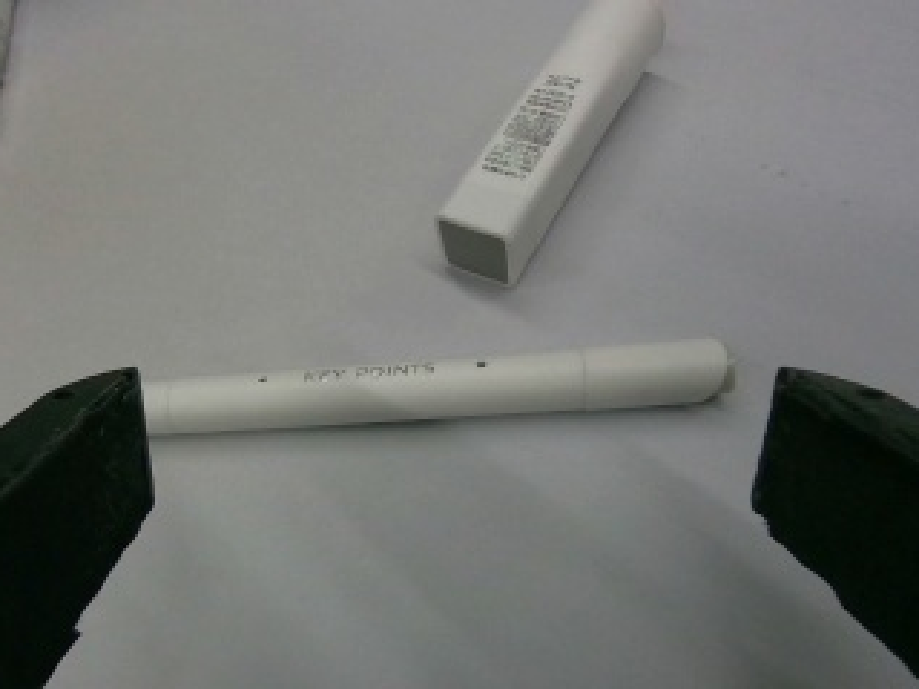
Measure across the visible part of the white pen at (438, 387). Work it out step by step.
Actual span ≈ 1.1 cm
Endpoints: (436, 364), (441, 418)
Apparent span = √((441 - 436)² + (418 - 364)²) = 54 px
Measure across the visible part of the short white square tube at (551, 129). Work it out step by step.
Actual span ≈ 2.3 cm
Endpoints: (513, 106), (591, 154)
Apparent span = √((591 - 513)² + (154 - 106)²) = 92 px
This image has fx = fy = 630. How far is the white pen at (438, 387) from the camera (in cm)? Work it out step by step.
Depth = focal length · actual span / apparent span = 630 · 1.1 / 54 = 12.8 cm
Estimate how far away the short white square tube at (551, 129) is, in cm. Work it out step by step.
Depth = focal length · actual span / apparent span = 630 · 2.3 / 92 = 15.8 cm
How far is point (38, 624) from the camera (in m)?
0.065
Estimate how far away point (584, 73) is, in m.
0.154
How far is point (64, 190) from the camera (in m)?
0.209
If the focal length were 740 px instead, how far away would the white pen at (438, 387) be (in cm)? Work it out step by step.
Depth = focal length · actual span / apparent span = 740 · 1.1 / 54 = 15.1 cm
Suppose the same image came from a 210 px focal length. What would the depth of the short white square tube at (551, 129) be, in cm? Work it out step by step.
Depth = focal length · actual span / apparent span = 210 · 2.3 / 92 = 5.2 cm
